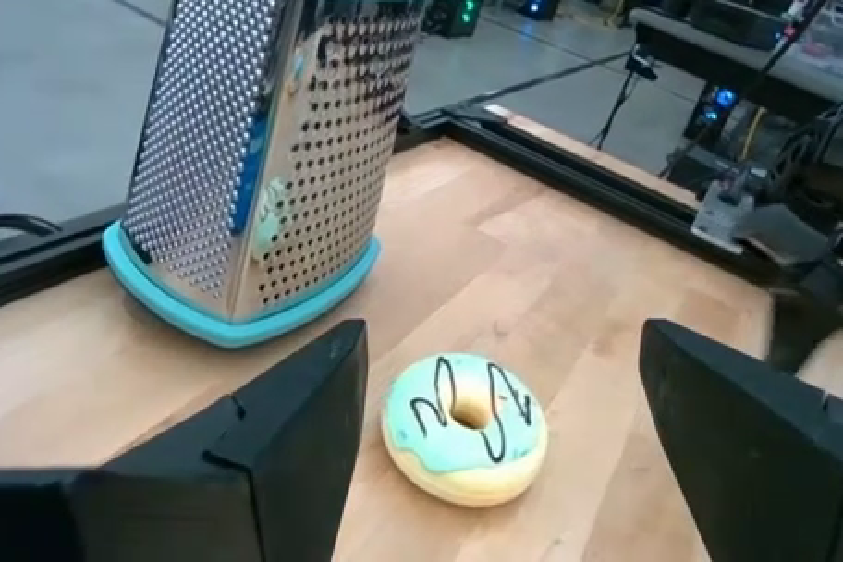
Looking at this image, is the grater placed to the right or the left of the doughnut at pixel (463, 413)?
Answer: left
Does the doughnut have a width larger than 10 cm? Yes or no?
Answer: no
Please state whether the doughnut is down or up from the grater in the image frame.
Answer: down
